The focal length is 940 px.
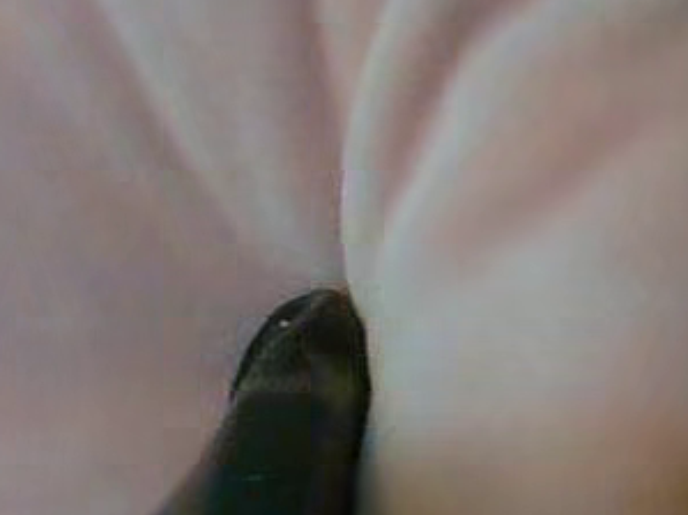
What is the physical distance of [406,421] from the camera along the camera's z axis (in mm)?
74

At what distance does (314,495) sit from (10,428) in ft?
0.159

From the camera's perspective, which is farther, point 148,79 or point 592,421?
point 148,79

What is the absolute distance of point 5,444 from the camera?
10.3cm

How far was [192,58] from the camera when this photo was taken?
100mm

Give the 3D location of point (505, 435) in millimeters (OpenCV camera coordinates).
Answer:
(12, 13, 68)

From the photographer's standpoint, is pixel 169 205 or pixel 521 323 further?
pixel 169 205

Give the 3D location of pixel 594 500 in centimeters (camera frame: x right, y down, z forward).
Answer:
(1.8, 1.7, 6.4)

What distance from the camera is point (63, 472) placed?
0.101 m

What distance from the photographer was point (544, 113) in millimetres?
78

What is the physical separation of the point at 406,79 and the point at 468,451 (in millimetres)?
36

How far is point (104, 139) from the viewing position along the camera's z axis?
104mm

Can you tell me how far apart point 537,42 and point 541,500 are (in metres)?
0.039

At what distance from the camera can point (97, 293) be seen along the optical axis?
4.10 inches

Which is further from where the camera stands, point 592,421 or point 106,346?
point 106,346

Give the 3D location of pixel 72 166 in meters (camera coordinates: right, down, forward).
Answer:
(-0.029, -0.010, 0.105)

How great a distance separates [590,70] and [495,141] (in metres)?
0.010

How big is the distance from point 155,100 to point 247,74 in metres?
0.011

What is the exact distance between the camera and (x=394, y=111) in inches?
3.43

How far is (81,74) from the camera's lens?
0.342ft

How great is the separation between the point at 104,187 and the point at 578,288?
5.6 centimetres
